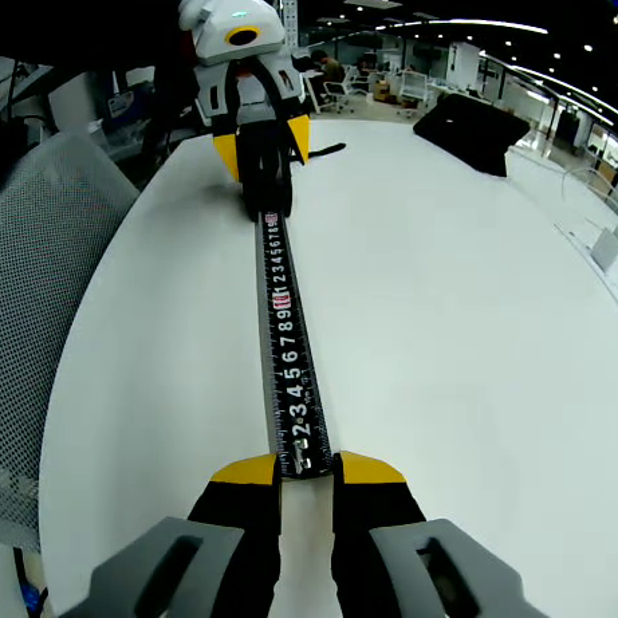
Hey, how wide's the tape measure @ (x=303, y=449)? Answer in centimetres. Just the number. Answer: 2.5
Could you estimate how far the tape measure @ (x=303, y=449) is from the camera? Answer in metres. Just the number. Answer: 0.117
